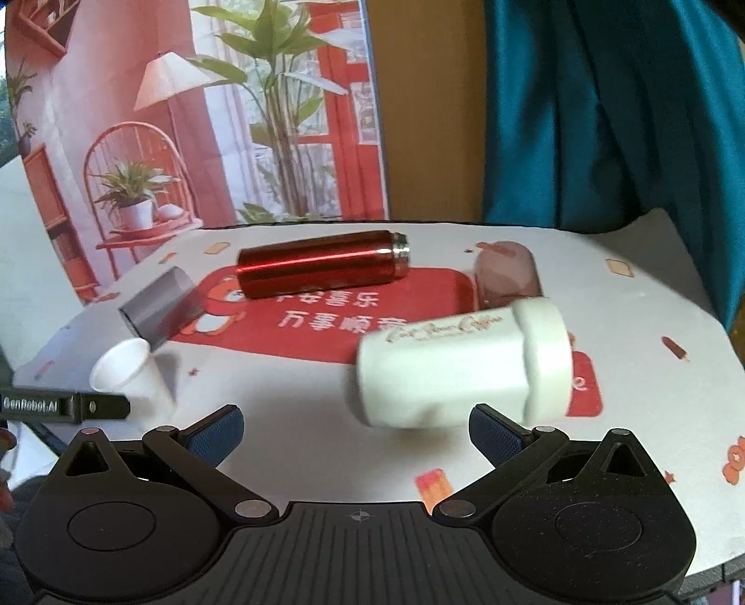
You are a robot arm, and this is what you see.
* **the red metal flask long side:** 200mm
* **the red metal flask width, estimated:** 61mm
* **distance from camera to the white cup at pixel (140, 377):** 242mm
